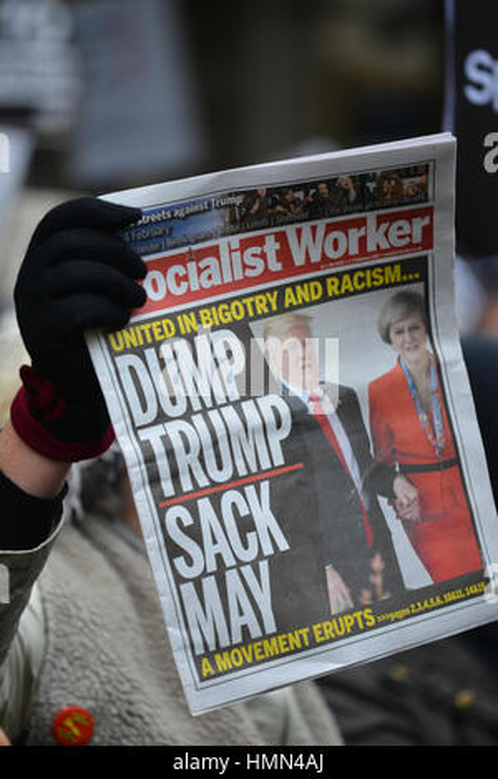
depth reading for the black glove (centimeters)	107.7
